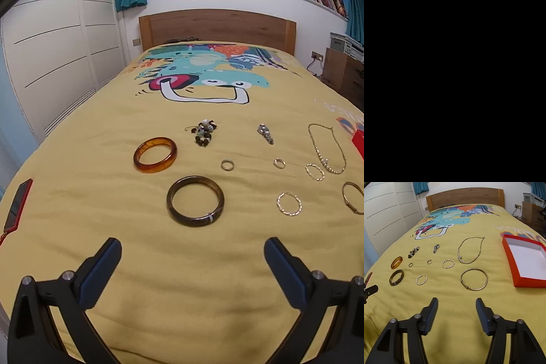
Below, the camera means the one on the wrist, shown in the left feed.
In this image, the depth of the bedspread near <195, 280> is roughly 160 millimetres.
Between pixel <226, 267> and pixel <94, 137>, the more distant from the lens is pixel <94, 137>.
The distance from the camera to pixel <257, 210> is 203 millimetres.
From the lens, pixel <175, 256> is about 180 millimetres away.
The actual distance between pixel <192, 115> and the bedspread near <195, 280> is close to 320 millimetres.
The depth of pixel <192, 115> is 360 millimetres.
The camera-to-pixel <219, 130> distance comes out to 314 millimetres.
